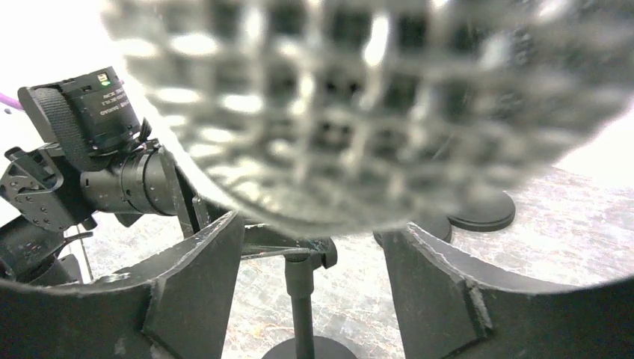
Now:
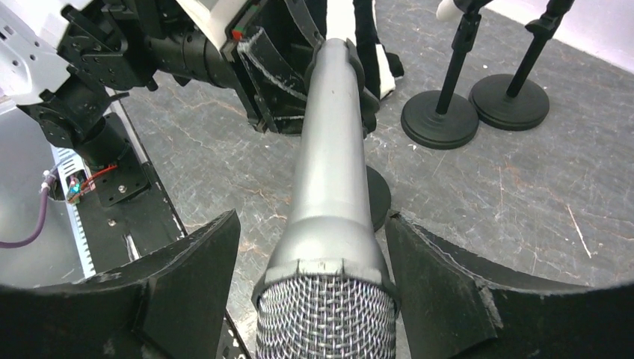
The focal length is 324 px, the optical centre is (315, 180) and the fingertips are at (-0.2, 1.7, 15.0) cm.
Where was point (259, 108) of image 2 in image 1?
[196, 214]
